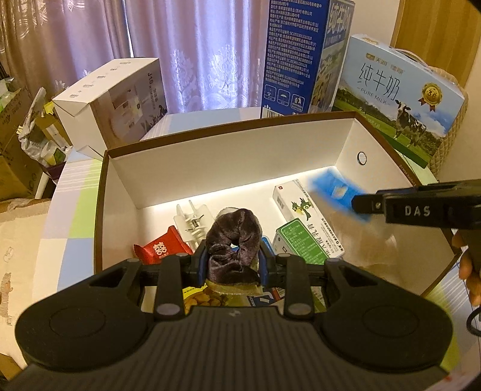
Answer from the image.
Input: For the dark velvety scrunchie, is its width over 5cm?
Output: Nope
Input: The dark velvety scrunchie is how far from the camera in centimeters?
Output: Approximately 13.6cm
Input: Need depth of the cardboard box at (111, 107) from the camera. Answer in centimeters.
Output: Approximately 30.4cm
